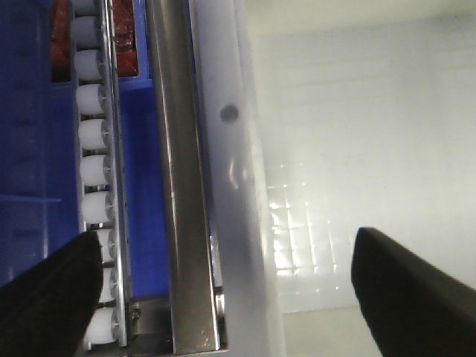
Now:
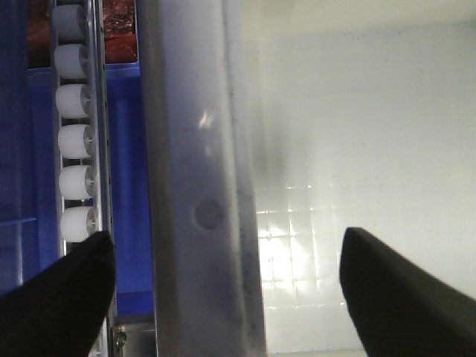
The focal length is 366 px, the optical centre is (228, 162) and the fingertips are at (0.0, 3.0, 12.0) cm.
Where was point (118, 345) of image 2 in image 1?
[134, 319]
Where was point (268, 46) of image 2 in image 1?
[259, 46]
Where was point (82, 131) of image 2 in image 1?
[99, 124]
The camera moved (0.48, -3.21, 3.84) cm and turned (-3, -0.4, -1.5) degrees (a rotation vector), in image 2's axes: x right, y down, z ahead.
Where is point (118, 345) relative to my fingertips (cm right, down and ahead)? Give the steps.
Match in image 1: (134, 319)
Lens distortion: small
Without the rotation = (134, 319) rotated by (3, 0.4, 1.5) degrees = (135, 294)
Disparity in y = 294 - 345 = -51 px
Pixels from centre = 294 - 162 = 132 px
Depth = (focal length × move down - pixels from centre × move ahead) / disparity = (366 × (-3.21) - 132 × 3.84) / (-51) = (-1174.86 - 506.88) / (-51) = -1681.74 / (-51) = 33.0 cm
Right of the camera ≈ -9.8 cm
Down from the camera ≈ 16.3 cm
Offset = (right, down, depth) - fingertips = (-9.8, 16.3, 33.0) - (0.0, 3.0, 12.0) = (-9.8, 13.3, 21.0) cm
Between the fingers? no
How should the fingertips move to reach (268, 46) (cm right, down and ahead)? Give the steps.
Match in image 1: (259, 46)
Lens distortion: small
Without the rotation = (259, 46) rotated by (3, 0.4, 1.5) degrees = (266, 25)
Disparity in y = 25 - 46 = -21 px
Pixels from centre = 25 - 162 = -137 px
Depth = (focal length × move down - pixels from centre × move ahead) / disparity = (366 × (-3.21) - (-137) × 3.84) / (-21) = (-1174.86 - (-526.08)) / (-21) = -648.78 / (-21) = 30.9 cm
Right of the camera = (x - centre x) × depth / focal length = (268 - 228) × 30.9 / 366 = 3.4 cm
Down from the camera = (y - centre y) × depth / focal length = (46 - 162) × 30.9 / 366 = -9.8 cm
Offset = (right, down, depth) - fingertips = (3.4, -9.8, 30.9) - (0.0, 3.0, 12.0) = (3.4, -12.8, 18.9) cm
Between the fingers? no
